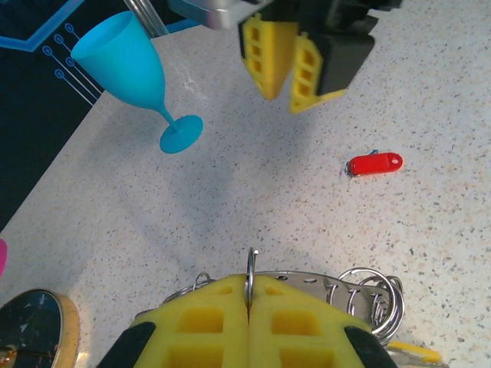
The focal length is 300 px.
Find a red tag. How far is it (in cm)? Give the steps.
Pixel: (379, 162)
Edge pixels: (373, 154), (375, 173)
Size in the image = √((375 - 373)² + (173 - 154)²) = 19 px
Physical size ≈ 1.9 cm
Distance = focal length × physical size / size in the image = 300 × 1.9 / 19 = 30.0 cm
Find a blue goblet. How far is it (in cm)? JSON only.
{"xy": [116, 53], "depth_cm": 30.8}
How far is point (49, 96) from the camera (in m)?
0.564
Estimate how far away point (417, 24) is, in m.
0.384
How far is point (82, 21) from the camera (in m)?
0.616
